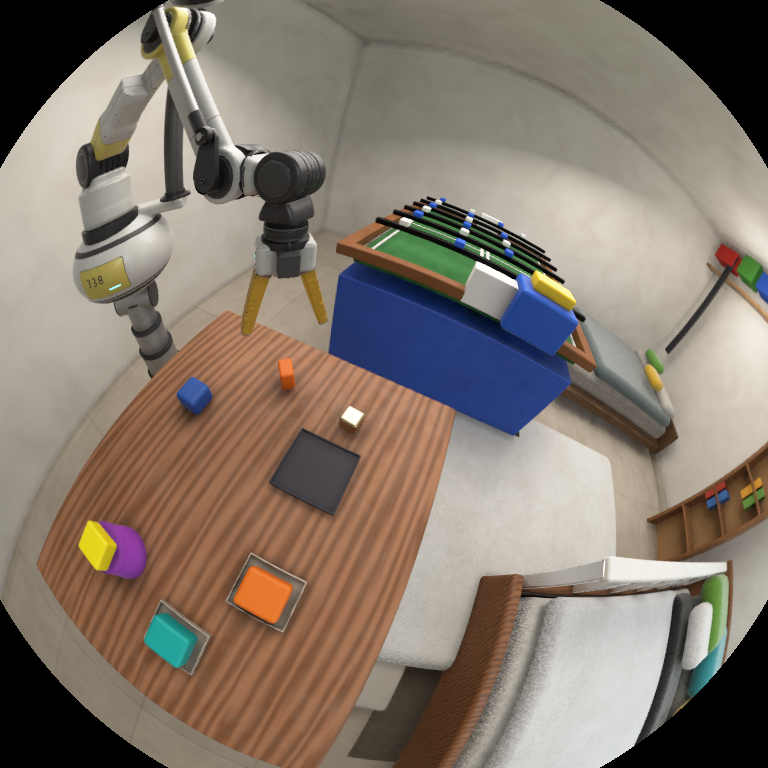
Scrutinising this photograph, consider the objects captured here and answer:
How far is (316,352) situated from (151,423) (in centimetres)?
43.0

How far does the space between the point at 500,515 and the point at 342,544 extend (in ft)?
3.20

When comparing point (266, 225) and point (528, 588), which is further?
point (528, 588)

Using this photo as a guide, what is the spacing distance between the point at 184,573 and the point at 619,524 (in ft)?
8.64

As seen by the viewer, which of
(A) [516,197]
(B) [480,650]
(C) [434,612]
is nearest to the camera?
(B) [480,650]

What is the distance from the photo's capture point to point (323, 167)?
0.25m

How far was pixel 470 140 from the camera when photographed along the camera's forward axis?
5.867 feet

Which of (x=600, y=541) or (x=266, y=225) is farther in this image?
(x=600, y=541)

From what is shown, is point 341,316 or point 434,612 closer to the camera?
point 434,612

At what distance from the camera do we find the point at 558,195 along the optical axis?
1844mm

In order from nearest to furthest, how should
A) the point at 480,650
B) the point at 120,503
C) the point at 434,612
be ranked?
the point at 120,503
the point at 480,650
the point at 434,612

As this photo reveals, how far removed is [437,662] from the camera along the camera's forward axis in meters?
0.60

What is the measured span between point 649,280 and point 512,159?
2171 millimetres

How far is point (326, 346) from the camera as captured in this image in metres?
1.76

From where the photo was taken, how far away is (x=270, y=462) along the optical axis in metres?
0.44

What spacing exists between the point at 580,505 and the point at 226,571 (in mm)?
1717

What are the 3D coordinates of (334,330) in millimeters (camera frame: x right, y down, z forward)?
(-244, -264, 1276)

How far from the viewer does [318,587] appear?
1.079 feet

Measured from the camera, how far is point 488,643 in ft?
1.79

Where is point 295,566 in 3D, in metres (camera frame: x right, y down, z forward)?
(-0.143, 0.295, 0.342)

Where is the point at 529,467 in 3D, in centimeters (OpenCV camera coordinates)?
(80.0, 45.9, 126.0)

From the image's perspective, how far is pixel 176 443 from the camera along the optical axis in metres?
0.40

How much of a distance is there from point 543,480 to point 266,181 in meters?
1.62
